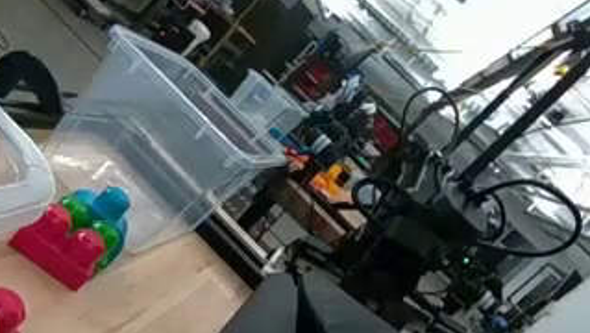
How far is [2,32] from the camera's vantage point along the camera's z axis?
353.7 cm

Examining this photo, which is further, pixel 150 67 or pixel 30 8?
pixel 30 8

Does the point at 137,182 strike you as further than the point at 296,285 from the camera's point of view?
Yes

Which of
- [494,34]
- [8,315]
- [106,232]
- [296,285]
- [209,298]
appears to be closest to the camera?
[296,285]

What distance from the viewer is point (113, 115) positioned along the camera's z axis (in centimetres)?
55.6

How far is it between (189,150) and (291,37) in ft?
16.528

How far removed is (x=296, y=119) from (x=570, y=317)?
3471 millimetres

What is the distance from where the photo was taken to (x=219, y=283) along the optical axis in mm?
685

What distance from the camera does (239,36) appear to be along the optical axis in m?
5.482

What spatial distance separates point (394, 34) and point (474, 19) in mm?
664

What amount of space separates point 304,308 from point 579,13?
3.811 meters

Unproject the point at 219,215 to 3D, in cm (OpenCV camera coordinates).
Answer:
(-10.9, 7.1, 84.8)

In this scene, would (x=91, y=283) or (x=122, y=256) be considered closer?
(x=91, y=283)

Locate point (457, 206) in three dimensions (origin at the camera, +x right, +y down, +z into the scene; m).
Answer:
(0.193, 0.049, 0.733)

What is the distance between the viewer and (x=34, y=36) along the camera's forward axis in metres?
3.986

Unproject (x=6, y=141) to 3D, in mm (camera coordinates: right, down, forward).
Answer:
(-101, -9, 203)

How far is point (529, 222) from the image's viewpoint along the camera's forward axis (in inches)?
207.74

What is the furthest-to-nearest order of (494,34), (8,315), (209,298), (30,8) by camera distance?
(494,34) > (30,8) > (209,298) > (8,315)

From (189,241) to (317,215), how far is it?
1.076 m

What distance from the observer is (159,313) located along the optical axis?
517mm

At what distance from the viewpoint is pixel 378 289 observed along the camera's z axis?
30.10 inches

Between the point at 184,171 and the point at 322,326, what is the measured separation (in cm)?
47.6

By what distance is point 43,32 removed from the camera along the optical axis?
418.0 centimetres
